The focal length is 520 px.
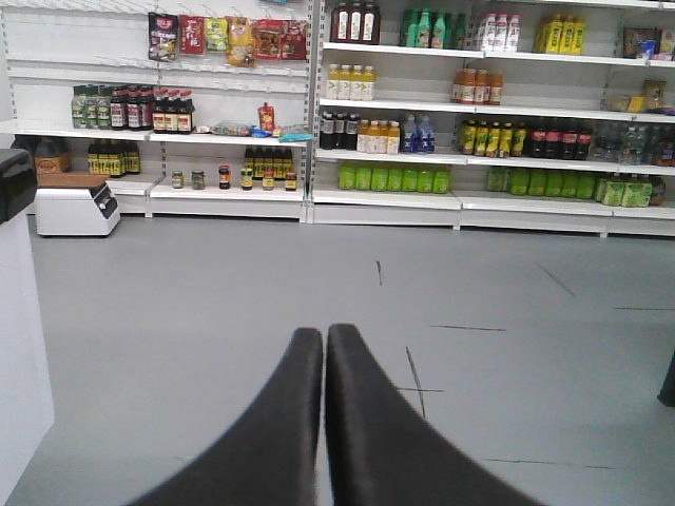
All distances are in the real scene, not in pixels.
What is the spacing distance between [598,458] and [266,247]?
170.7 cm

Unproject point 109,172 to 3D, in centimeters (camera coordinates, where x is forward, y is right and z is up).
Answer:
(312.5, -129.3, 34.6)

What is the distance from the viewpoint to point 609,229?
312.5cm

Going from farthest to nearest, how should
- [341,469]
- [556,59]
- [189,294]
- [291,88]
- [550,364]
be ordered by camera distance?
1. [291,88]
2. [556,59]
3. [189,294]
4. [550,364]
5. [341,469]

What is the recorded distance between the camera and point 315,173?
10.949 ft

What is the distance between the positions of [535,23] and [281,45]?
1485mm

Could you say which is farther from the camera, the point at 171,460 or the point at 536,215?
the point at 536,215

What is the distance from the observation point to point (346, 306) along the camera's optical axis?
82.94 inches

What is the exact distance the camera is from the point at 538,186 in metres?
3.256

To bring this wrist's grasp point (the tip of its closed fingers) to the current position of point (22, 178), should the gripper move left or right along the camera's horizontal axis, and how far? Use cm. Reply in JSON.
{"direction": "left", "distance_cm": 42.2}

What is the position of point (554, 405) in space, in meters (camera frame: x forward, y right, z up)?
(1.596, 0.690, -0.531)

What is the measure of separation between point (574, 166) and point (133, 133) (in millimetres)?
2525

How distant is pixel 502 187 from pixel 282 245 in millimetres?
1531

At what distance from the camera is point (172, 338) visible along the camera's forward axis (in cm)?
180.6

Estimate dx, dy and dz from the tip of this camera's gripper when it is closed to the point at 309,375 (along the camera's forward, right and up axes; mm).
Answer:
(-13, -4, 0)

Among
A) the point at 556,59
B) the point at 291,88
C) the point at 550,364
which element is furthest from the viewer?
the point at 291,88

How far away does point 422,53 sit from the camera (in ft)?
9.156

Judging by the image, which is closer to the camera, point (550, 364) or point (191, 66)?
point (550, 364)

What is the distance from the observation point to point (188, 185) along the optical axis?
313.1cm

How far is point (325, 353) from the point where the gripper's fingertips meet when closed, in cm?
0.3

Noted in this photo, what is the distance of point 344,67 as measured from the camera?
2855mm

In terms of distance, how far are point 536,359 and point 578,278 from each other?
2.857ft

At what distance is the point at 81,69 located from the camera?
10.059ft

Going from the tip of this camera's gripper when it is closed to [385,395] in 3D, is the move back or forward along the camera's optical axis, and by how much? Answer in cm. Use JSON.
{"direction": "back", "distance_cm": 2.8}

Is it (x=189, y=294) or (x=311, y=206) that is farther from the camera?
(x=311, y=206)

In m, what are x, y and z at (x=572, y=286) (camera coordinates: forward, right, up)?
(2.433, 1.136, -0.258)

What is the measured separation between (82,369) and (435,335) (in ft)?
3.922
